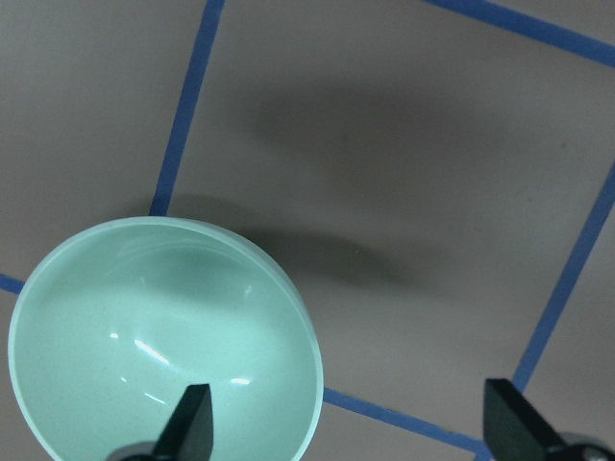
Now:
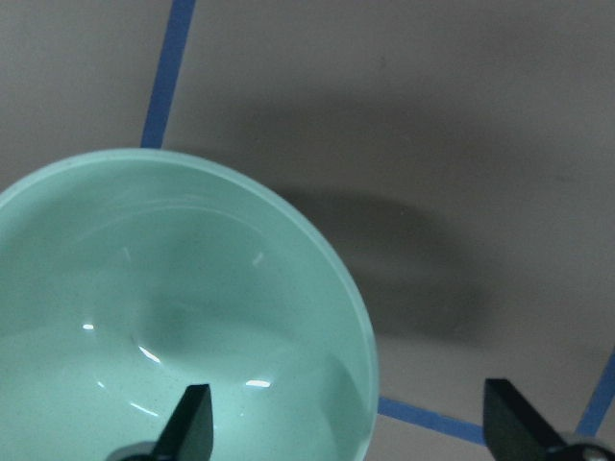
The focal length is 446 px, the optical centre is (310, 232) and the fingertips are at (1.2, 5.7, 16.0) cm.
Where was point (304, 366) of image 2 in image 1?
[274, 369]
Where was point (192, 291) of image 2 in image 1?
[193, 307]
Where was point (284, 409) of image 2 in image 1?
[258, 402]
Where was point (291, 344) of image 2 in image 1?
[267, 351]
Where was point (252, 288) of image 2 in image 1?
[238, 307]
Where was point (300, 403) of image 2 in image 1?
[270, 395]
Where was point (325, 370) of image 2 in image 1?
[288, 374]
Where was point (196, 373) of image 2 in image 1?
[194, 370]
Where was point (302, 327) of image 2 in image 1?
[274, 340]
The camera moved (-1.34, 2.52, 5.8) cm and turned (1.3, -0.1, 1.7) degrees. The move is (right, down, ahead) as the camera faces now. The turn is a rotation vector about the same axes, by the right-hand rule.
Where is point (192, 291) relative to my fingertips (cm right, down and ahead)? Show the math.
Match in image 1: (193, 307)
Lens distortion: small
Without the rotation = (193, 307) rotated by (-1.3, 0.1, -1.7) degrees = (196, 321)
Parallax in y = 321 - 291 = 30 px
Pixels from centre = 321 - 232 = 89 px
Depth = (focal length * move down - pixels from centre * move ahead) / parallax = (446 * 2.52 - 89 * 5.8) / 30 = (1123.92 - 516.2) / 30 = 607.72 / 30 = 20.3 cm
Right of the camera = (x - centre x) * depth / focal length = (192 - 310) * 20.3 / 446 = -5.4 cm
Down from the camera = (y - centre y) * depth / focal length = (291 - 232) * 20.3 / 446 = 2.7 cm
From the fingertips = (right, down, depth) - fingertips = (-5.4, 2.7, 20.3) - (1.2, 5.7, 16.0) = (-6.6, -3.0, 4.3) cm
Between the fingers? no
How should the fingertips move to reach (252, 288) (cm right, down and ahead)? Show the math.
Match in image 1: (238, 307)
Lens distortion: small
Without the rotation = (238, 307) rotated by (-1.3, 0.1, -1.7) degrees = (241, 320)
Parallax in y = 320 - 288 = 32 px
Pixels from centre = 320 - 232 = 88 px
Depth = (focal length * move down - pixels from centre * move ahead) / parallax = (446 * 2.52 - 88 * 5.8) / 32 = (1123.92 - 510.4) / 32 = 613.52 / 32 = 19.2 cm
Right of the camera = (x - centre x) * depth / focal length = (252 - 310) * 19.2 / 446 = -2.5 cm
Down from the camera = (y - centre y) * depth / focal length = (288 - 232) * 19.2 / 446 = 2.4 cm
From the fingertips = (right, down, depth) - fingertips = (-2.5, 2.4, 19.2) - (1.2, 5.7, 16.0) = (-3.7, -3.3, 3.2) cm
Between the fingers? no
